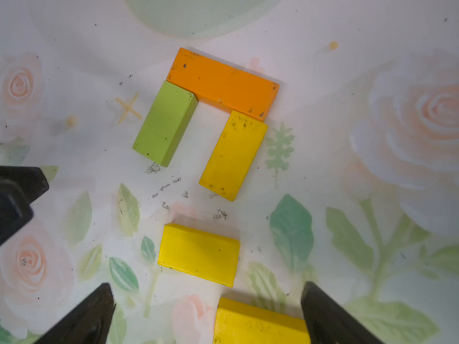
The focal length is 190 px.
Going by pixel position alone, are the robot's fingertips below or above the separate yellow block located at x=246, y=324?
above

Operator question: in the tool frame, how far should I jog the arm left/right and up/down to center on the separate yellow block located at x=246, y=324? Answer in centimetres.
2.8 right; 5.8 down

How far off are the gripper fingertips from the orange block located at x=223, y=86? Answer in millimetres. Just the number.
128

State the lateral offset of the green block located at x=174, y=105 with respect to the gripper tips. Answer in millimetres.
27 left

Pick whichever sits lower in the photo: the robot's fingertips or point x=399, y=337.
point x=399, y=337

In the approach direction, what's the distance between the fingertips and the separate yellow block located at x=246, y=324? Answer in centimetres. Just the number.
1.6

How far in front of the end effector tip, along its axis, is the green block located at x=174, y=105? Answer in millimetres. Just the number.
99

